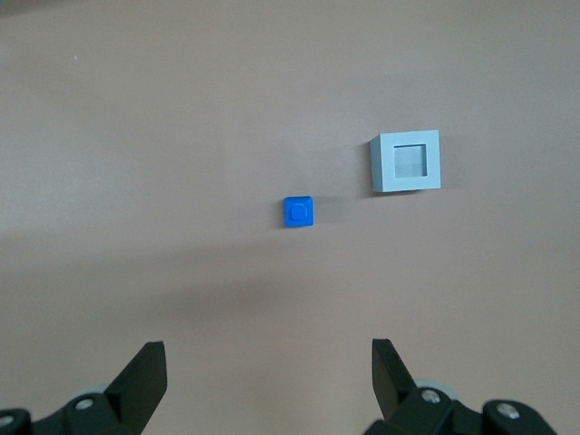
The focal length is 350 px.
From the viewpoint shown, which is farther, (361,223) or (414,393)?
(361,223)

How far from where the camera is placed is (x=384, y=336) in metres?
0.642

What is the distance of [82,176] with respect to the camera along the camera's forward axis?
24.86 inches

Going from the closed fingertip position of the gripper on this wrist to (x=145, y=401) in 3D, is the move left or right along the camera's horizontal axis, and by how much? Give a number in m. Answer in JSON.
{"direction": "left", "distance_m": 0.042}

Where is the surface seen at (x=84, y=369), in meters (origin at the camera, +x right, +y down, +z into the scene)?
(-0.398, 0.288, 0.658)

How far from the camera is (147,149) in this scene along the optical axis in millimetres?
626

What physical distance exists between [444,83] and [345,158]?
0.707 ft

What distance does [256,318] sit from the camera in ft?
2.113

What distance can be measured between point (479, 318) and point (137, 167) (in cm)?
68.3

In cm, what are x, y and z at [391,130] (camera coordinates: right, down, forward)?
(17.1, -15.6, 61.6)

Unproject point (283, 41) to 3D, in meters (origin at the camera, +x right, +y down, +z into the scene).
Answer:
(-0.019, -0.310, 0.608)

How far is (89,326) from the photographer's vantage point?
651mm

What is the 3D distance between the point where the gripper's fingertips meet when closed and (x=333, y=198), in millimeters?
486

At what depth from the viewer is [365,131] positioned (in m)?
0.617

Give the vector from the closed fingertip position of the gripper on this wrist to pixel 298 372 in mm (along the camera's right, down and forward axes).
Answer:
(18, 234, 495)

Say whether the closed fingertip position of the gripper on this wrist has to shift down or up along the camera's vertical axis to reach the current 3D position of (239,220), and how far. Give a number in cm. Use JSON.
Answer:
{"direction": "up", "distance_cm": 4.9}

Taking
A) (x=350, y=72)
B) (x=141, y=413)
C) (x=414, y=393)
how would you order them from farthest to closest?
1. (x=350, y=72)
2. (x=141, y=413)
3. (x=414, y=393)

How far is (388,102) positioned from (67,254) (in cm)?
64.6

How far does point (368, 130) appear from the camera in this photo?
61.7cm

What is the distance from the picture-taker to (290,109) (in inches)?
24.27

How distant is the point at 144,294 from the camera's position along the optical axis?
645 millimetres

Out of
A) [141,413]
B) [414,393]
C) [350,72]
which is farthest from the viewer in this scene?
[350,72]

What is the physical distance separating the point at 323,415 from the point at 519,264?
1.503 feet

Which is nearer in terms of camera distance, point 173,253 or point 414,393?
point 414,393

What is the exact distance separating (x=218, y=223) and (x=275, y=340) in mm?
240

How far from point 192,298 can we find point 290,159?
31.1cm
